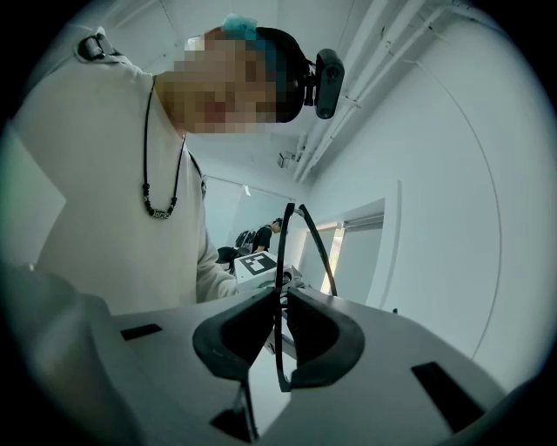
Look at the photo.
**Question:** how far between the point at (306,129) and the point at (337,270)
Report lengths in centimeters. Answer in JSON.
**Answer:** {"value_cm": 208.6}

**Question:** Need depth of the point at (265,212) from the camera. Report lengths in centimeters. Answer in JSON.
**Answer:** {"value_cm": 247.0}

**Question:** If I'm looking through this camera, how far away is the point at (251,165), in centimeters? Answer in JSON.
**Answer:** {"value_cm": 246.1}

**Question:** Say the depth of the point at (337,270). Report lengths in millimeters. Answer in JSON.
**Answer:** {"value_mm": 1267}

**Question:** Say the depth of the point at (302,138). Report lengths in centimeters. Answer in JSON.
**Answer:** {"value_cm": 181.3}

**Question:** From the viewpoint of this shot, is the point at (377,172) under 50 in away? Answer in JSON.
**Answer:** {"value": true}

